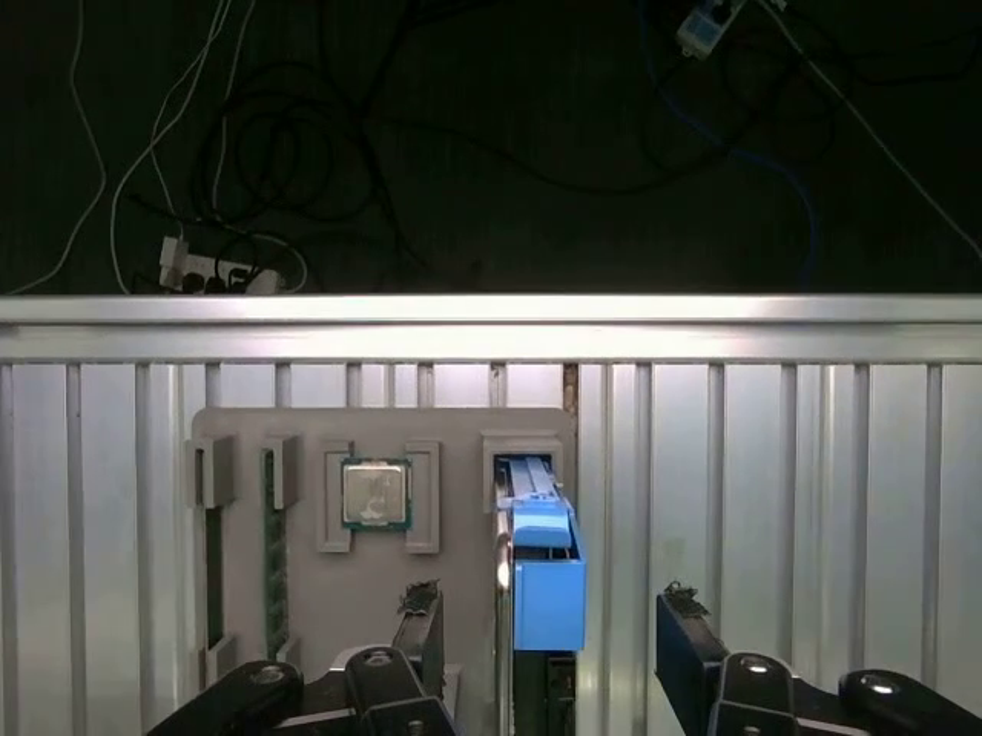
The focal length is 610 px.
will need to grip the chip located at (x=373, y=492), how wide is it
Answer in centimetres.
Best guess: 3.5 centimetres.
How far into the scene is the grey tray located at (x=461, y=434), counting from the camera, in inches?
About 12.8 inches from the camera.
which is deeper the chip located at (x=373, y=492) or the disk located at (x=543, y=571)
The chip is the more distant one.
